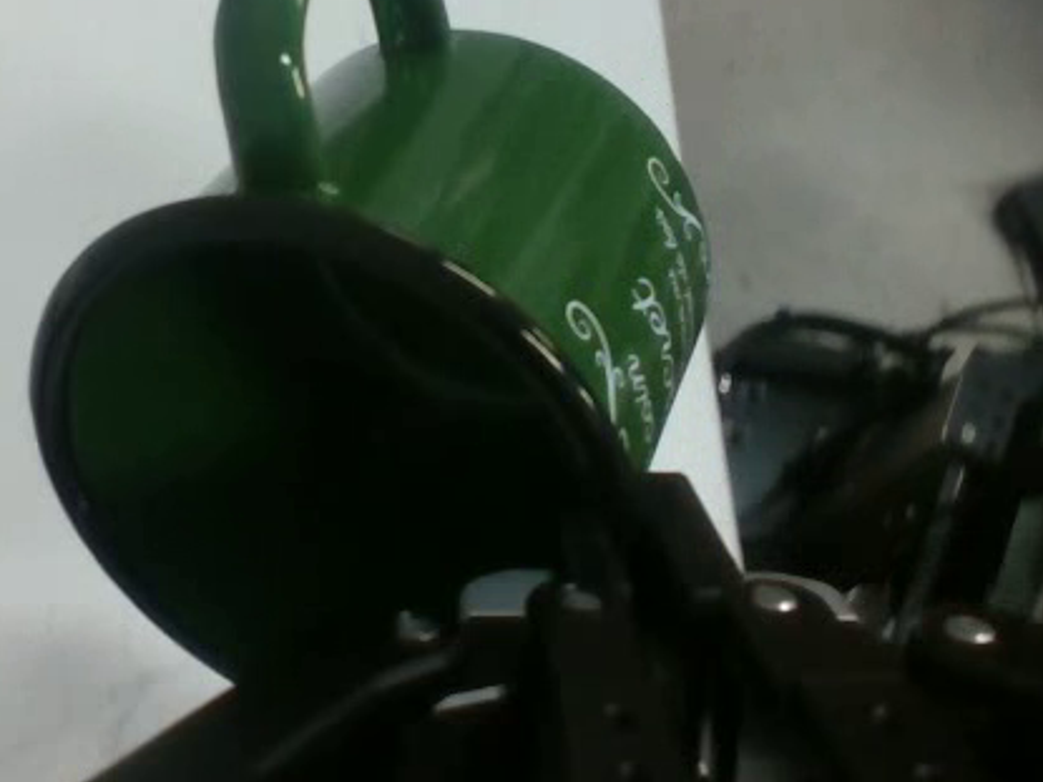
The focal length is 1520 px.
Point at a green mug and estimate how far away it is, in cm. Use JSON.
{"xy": [335, 383], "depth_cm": 22.9}
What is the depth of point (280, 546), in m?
0.220
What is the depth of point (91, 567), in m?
0.352
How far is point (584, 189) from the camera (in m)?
0.193
